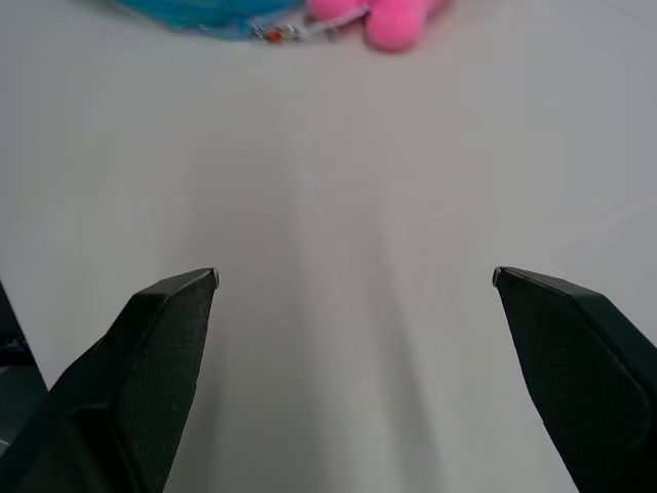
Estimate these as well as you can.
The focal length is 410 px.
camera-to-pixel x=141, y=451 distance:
61 millimeters
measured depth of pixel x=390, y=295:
184 millimeters
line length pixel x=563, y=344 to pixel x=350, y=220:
138 millimeters
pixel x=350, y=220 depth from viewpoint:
205 millimeters
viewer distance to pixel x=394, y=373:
166 millimeters
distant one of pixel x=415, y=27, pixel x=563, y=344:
Pixel x=415, y=27
